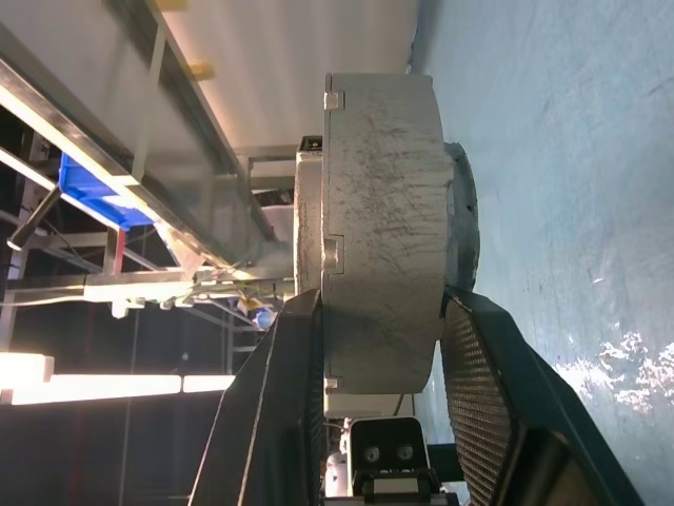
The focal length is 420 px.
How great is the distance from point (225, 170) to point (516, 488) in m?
0.856

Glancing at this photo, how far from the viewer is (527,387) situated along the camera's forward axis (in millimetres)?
64

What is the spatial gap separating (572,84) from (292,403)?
9.04 inches

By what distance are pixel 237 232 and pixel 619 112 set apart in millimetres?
803

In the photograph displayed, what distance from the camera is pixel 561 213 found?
9.07 inches

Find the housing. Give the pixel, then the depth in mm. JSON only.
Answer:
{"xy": [384, 232], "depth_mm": 87}

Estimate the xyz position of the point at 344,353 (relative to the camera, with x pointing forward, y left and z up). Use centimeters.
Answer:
(9.5, -0.3, -2.3)

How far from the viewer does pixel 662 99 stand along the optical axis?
15.6 cm

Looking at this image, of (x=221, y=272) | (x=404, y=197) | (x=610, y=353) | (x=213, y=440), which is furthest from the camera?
(x=221, y=272)

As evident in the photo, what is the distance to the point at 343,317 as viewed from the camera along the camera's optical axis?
0.091 meters

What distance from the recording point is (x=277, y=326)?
7.7 centimetres

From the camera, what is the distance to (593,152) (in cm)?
19.9

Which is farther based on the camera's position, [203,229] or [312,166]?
[203,229]

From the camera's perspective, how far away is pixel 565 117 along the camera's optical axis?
223 mm

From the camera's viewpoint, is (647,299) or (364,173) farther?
(647,299)

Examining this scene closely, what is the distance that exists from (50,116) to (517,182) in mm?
425

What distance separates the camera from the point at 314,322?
0.265 feet

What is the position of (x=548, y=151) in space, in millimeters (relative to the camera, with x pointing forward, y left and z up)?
(243, -128, 60)
